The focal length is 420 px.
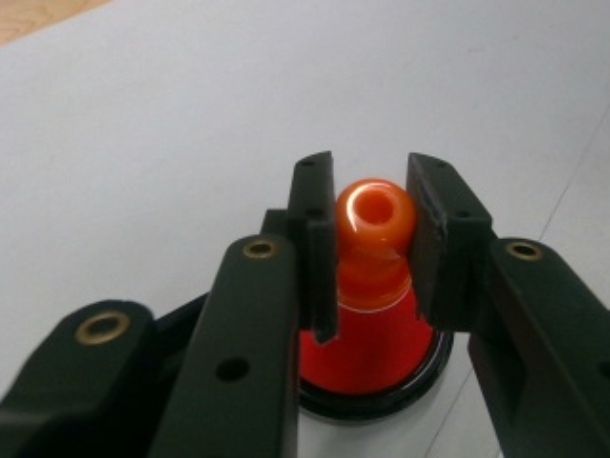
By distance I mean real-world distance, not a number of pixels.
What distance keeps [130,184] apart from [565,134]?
8.40 inches

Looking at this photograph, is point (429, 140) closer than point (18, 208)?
No

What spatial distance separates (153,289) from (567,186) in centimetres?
18.4

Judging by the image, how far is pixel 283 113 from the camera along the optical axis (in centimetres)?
21.3

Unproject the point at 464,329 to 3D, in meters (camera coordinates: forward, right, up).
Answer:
(0.085, 0.034, -0.021)

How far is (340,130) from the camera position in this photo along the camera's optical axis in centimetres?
20.6

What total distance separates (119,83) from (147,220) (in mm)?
98

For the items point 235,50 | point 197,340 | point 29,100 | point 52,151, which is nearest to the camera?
point 197,340

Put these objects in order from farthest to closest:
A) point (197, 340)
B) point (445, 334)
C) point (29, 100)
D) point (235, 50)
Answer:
point (235, 50), point (29, 100), point (445, 334), point (197, 340)

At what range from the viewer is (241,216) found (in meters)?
0.175

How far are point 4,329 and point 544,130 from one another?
0.814 feet

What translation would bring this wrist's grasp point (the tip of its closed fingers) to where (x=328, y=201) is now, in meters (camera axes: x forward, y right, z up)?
(-0.023, -0.009, 0.001)

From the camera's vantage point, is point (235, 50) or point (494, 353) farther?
point (235, 50)

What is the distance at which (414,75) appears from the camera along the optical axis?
0.766 ft

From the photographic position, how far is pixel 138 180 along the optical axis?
0.187 m

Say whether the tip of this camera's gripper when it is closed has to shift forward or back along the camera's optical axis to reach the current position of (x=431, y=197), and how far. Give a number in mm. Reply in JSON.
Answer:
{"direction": "back", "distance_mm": 21}

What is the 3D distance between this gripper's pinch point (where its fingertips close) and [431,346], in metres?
0.054

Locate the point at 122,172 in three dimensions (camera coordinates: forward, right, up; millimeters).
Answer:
(190, -80, 25)

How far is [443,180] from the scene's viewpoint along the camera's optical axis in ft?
0.297

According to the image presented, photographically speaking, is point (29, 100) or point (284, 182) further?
point (29, 100)

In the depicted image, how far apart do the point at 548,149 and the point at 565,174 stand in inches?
0.69

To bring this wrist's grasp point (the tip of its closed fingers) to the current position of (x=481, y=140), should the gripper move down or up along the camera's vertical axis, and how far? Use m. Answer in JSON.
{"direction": "up", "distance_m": 0.040}

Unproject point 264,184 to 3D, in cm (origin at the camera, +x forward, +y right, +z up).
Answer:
(18.6, -1.8, 2.0)

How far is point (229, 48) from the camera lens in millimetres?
249

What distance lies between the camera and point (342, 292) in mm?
104

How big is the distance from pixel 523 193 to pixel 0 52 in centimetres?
28.6

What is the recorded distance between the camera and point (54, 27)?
25.9 cm
